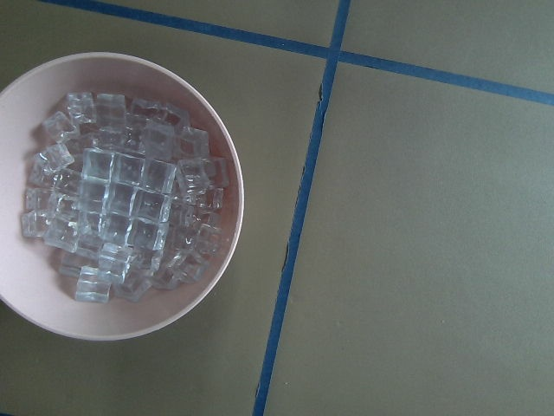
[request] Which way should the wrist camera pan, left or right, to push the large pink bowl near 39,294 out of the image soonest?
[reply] Right
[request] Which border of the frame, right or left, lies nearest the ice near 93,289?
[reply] Left
